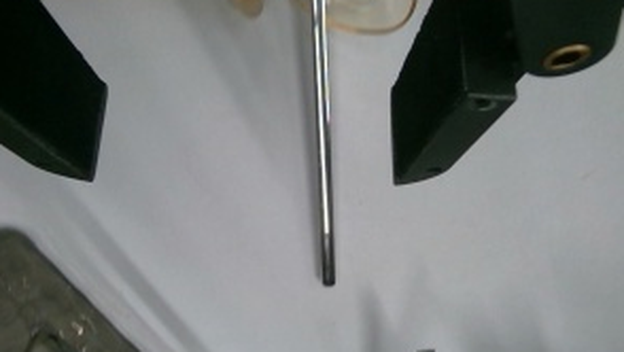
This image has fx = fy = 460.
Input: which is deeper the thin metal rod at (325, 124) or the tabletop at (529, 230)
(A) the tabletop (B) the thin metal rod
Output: A
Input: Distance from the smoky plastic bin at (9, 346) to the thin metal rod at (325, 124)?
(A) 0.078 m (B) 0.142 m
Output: B
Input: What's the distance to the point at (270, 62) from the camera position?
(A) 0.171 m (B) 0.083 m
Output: A
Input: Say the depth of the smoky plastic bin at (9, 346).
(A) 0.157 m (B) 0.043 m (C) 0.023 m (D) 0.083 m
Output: A
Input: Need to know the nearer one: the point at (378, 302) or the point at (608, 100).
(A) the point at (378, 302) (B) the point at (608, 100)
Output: B
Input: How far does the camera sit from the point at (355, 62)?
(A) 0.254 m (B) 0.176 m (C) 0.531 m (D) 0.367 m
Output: B
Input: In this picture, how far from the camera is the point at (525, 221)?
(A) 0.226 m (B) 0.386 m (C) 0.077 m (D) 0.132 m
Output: A
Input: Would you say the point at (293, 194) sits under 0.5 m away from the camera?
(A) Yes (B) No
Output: A
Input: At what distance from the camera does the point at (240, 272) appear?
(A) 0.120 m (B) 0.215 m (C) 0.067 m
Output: B
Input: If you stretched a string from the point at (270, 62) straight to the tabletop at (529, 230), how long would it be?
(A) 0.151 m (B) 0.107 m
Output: A
